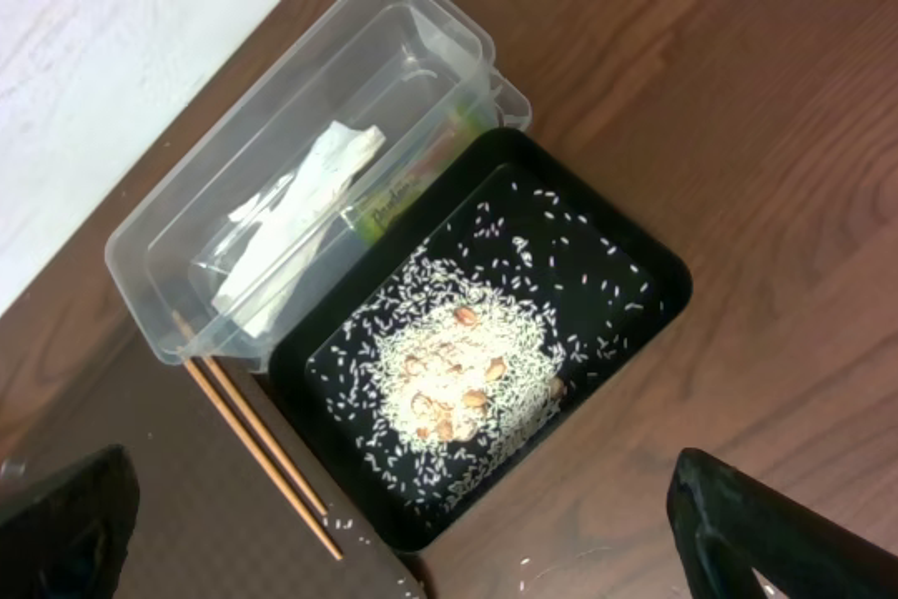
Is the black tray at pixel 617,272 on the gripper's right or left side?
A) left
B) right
B
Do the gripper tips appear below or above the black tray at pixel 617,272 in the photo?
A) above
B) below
B
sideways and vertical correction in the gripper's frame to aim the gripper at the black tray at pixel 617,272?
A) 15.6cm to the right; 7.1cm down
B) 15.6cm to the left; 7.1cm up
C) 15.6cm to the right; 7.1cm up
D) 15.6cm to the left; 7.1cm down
A
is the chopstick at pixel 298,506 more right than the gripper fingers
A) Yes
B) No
B
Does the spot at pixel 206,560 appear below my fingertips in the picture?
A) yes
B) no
A
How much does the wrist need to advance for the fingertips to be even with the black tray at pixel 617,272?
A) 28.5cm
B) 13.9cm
A
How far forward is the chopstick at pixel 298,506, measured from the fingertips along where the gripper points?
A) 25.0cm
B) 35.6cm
A
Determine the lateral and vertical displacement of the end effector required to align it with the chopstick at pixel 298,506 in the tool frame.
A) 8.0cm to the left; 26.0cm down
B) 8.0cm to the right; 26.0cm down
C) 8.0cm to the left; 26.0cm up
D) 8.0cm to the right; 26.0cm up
A
